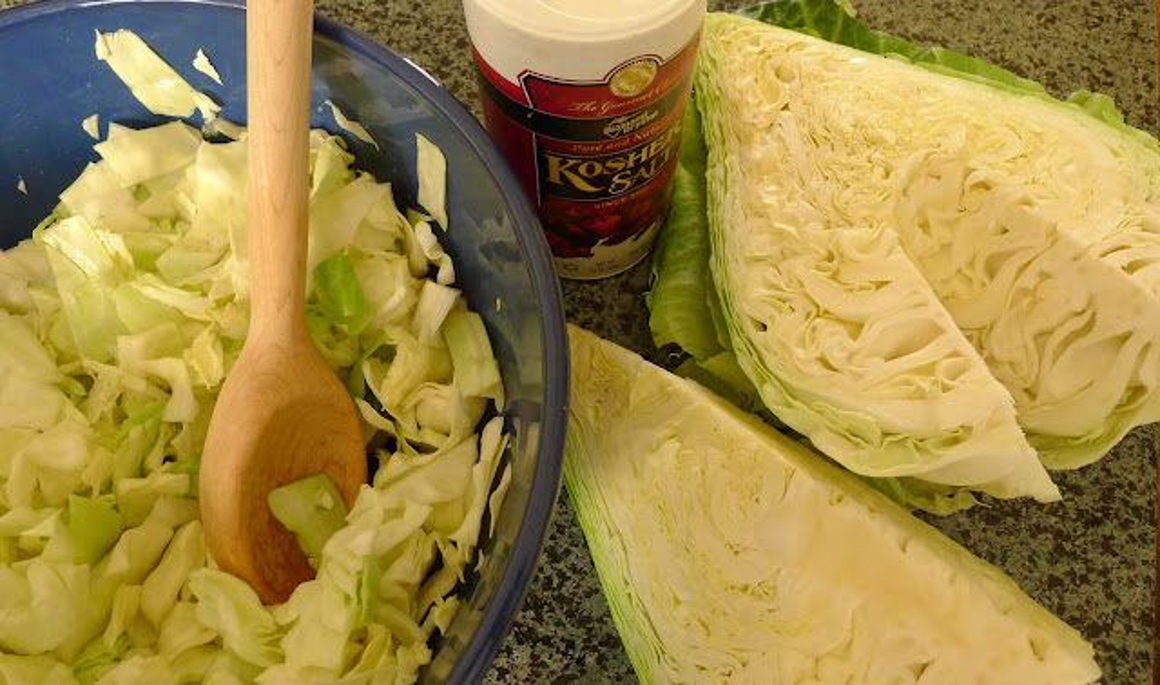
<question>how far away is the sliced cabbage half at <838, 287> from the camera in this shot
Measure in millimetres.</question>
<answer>The depth is 411 mm.</answer>
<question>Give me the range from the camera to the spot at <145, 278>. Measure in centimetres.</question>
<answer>Maybe 42.1 cm.</answer>
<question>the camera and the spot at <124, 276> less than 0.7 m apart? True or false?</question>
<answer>True</answer>
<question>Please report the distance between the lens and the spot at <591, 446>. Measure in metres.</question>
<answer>Looks like 0.425 m.</answer>
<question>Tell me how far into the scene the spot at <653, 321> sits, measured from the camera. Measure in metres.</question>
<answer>Close to 0.444 m.</answer>
